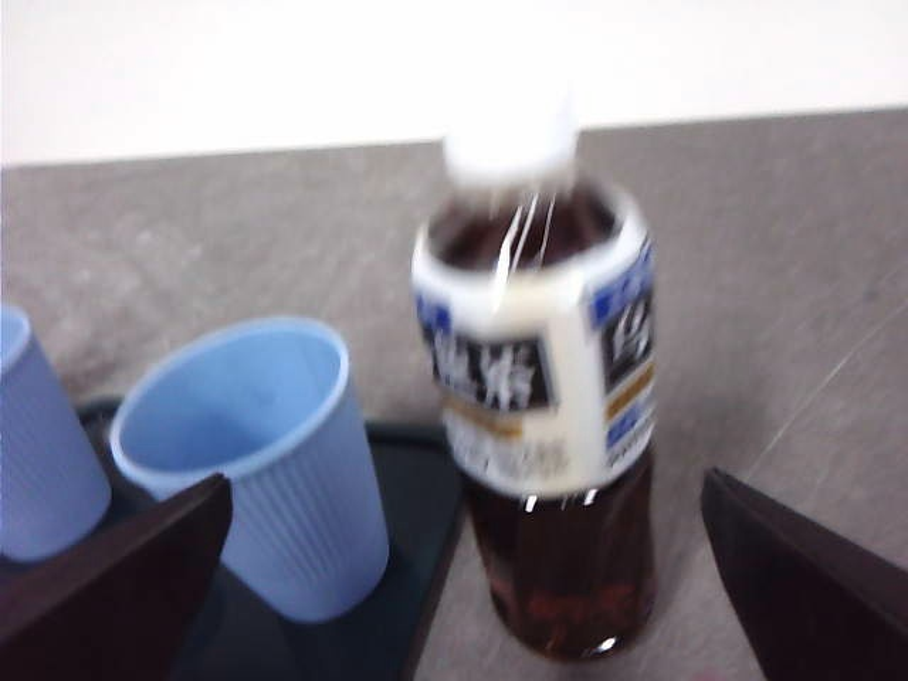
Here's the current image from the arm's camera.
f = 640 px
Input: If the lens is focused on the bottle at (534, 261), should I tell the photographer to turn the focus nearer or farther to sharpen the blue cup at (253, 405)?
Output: Farther
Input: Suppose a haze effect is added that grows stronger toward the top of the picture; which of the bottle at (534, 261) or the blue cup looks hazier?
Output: The bottle
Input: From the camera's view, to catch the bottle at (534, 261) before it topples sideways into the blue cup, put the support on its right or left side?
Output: Left
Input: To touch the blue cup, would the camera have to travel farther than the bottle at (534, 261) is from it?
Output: Yes
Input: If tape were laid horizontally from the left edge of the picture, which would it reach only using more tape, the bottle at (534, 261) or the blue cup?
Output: The bottle
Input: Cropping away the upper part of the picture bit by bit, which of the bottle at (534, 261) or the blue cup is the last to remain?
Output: The blue cup
